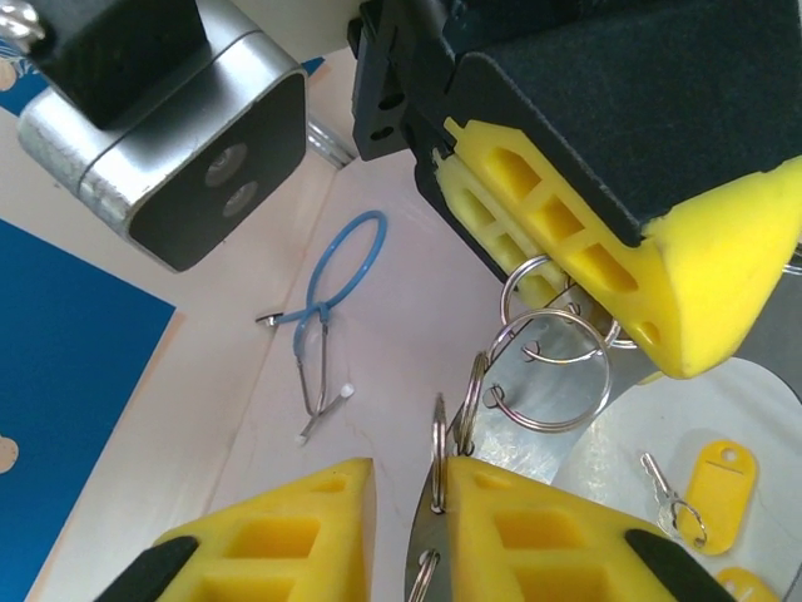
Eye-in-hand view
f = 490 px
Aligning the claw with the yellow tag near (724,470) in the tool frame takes 13.7 cm right and 8.5 cm down.
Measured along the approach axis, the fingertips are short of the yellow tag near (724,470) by 8.9 cm.
